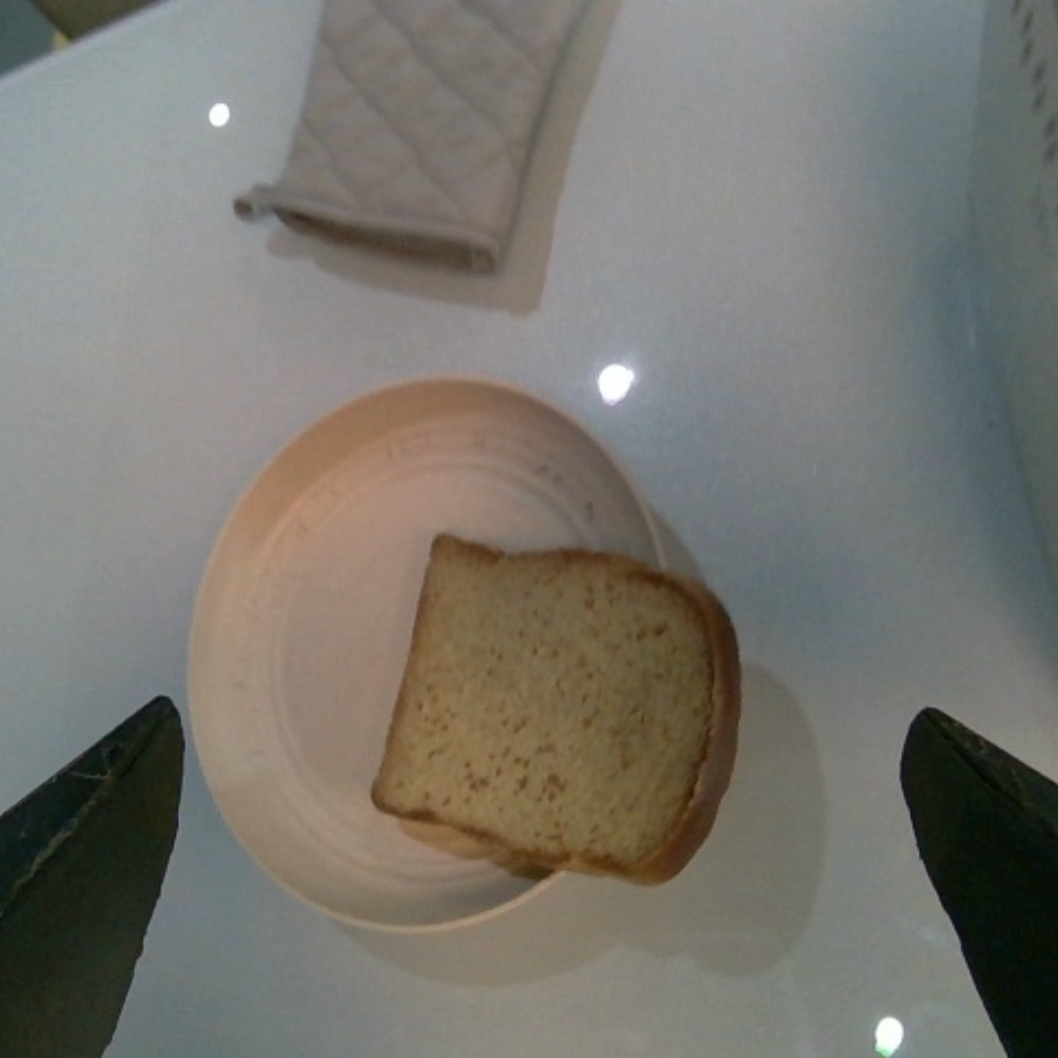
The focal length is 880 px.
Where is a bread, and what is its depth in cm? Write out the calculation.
Position in the image: (565, 721)
Edges: (531, 863), (607, 553)
Apparent size = √((607 - 531)² + (863 - 553)²) = 319 px
Actual size ≈ 10.9 cm
Distance = focal length × actual size / apparent size = 880 × 10.9 / 319 = 30.1 cm
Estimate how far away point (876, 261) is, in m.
0.35
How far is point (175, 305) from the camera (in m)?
0.52
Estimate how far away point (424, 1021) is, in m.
0.34
